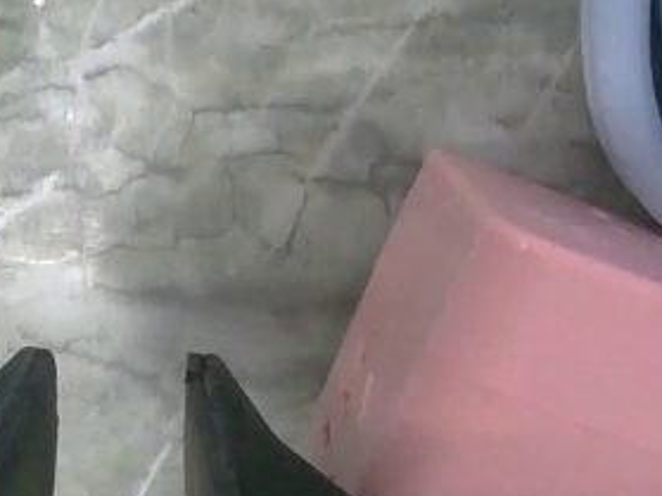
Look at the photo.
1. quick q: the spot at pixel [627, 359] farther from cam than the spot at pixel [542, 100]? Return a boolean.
false
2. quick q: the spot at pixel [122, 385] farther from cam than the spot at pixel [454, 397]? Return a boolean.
true
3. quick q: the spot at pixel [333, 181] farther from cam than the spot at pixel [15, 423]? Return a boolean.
true
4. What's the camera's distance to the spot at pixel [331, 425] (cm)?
14.5 centimeters
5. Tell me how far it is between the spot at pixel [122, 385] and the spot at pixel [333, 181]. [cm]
5.1 centimeters
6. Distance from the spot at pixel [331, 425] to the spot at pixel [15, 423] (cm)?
5.0 centimeters
